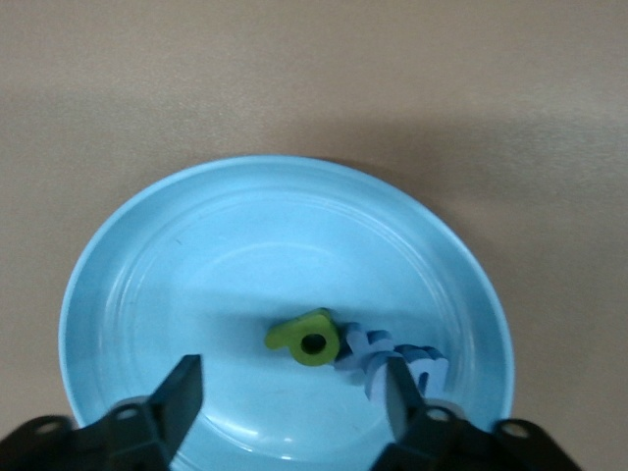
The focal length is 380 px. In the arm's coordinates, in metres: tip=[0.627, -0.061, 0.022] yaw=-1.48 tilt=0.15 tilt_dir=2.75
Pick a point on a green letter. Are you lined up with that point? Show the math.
Green letter: at (306, 340)
Where the gripper would land: (296, 366)
Gap right in the image ≈ 0.004 m
Gap up in the image ≈ 0.010 m
Image right, in the arm's axes = (cos(yaw), sin(yaw)) = (cos(-1.48), sin(-1.48)) = (0.091, -0.996)
Image up, in the arm's axes = (-sin(yaw), cos(yaw)) = (0.996, 0.091)
Move = gap right × image right + gap up × image up = 0.004 × (0.091, -0.996) + 0.010 × (0.996, 0.091) = (0.010, -0.003) m
Goal = tip + move = (0.627, -0.061) + (0.010, -0.003) = (0.637, -0.064) m
Distance to move = √(0.010² + (-0.003)²) = 0.010 m
Lined up (within 0.02 m)? 0.010 < 0.02, so yes
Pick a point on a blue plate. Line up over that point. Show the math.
Blue plate: at (244, 226)
Where the gripper would land: (296, 366)
Gap right in the image ≈ -0.022 m
Gap up in the image ≈ 0.065 m
Image right, in the arm's axes = (cos(yaw), sin(yaw)) = (cos(-1.48), sin(-1.48)) = (0.091, -0.996)
Image up, in the arm's axes = (-sin(yaw), cos(yaw)) = (0.996, 0.091)
Move = gap right × image right + gap up × image up = -0.022 × (0.091, -0.996) + 0.065 × (0.996, 0.091) = (0.063, 0.028) m
Goal = tip + move = (0.627, -0.061) + (0.063, 0.028) = (0.690, -0.033) m
Distance to move = √(0.063² + 0.028²) = 0.069 m
Already lined up (within 0.02 m)? 0.069 ≥ 0.02, so no
